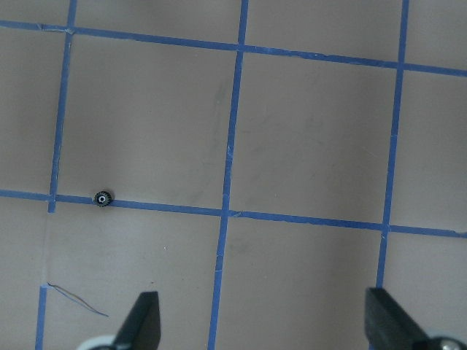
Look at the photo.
Q1. Which way is the small black toothed bearing gear, left or right of the gripper jaws?
A1. left

Q2. Along the approach axis only, how far from the fingertips to the small black toothed bearing gear in cm?
A2. 32.0 centimetres

